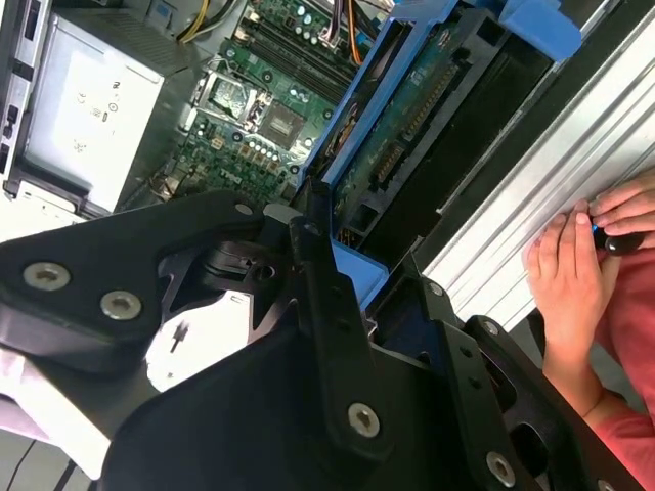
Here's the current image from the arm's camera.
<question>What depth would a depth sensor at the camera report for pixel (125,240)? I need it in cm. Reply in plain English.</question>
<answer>8.3 cm.</answer>
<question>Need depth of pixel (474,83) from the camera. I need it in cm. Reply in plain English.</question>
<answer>It's about 11.1 cm away.</answer>
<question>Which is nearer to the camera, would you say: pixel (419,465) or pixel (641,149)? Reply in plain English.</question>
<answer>Pixel (419,465) is closest.</answer>
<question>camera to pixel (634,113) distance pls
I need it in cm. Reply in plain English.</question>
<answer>Depth: 46.2 cm.</answer>
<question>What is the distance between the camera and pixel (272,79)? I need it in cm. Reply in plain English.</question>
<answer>Close to 42.7 cm.</answer>
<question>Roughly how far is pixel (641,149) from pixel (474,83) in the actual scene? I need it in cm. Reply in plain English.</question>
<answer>~50.7 cm</answer>
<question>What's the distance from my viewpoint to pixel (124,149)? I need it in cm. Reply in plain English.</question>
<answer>It's 32.2 cm away.</answer>
